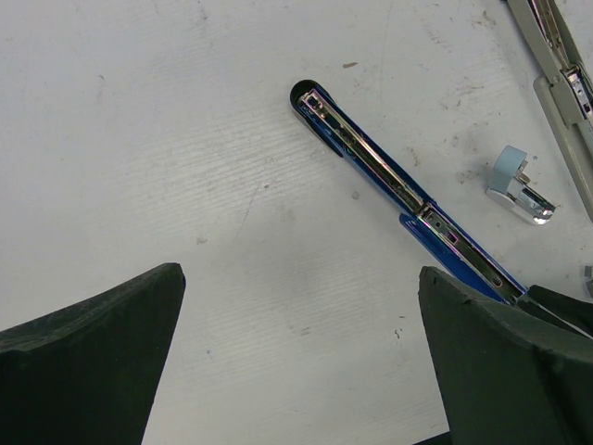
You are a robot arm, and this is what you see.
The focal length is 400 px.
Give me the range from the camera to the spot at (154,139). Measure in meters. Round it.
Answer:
0.34
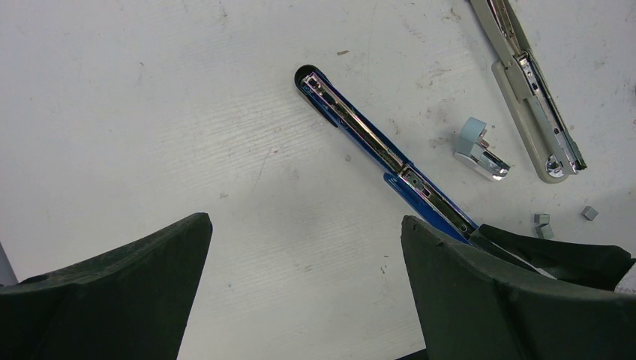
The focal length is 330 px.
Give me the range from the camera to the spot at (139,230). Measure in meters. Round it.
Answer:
0.34
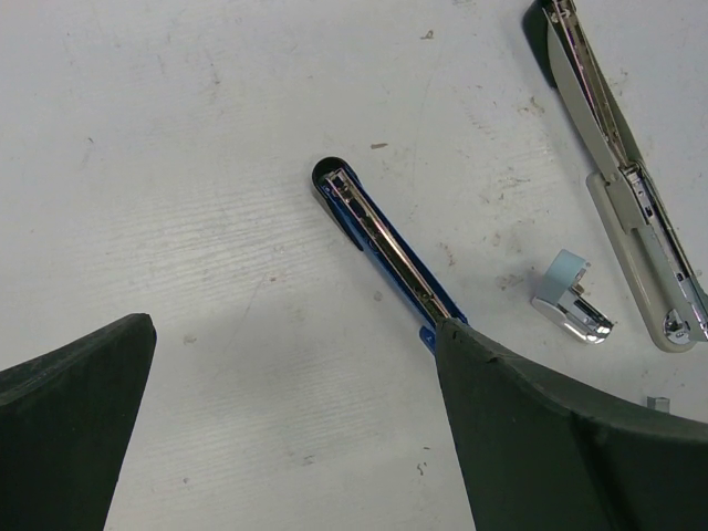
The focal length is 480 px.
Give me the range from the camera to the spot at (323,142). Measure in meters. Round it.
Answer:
0.35
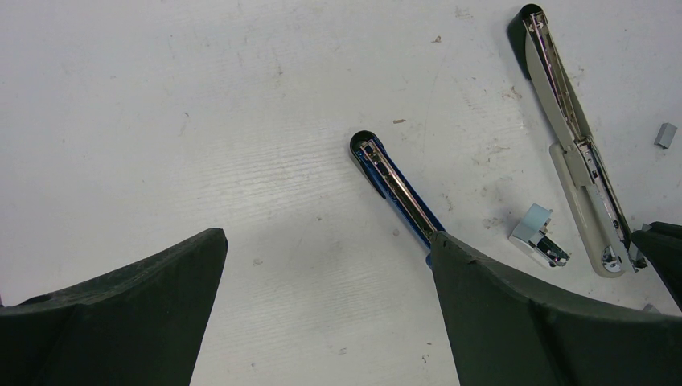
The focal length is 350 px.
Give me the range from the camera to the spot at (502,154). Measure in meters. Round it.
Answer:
0.36
